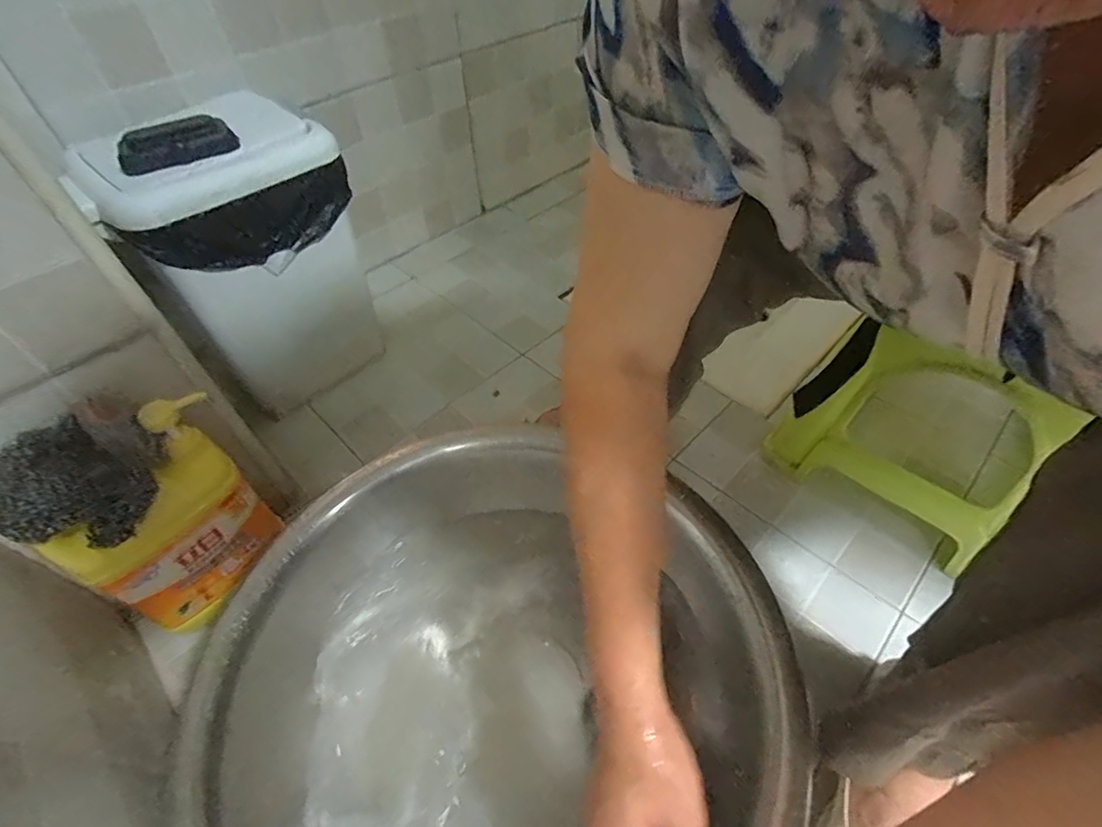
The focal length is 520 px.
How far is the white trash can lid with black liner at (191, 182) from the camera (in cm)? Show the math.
Edge pixels: (68, 178), (348, 178)
Actual size ~ 31.8 cm
Size in pixels = 348 - 68 = 280 px
Distance from the camera = focal length * actual size / size in pixels = 520 * 31.8 / 280 = 59.1 cm
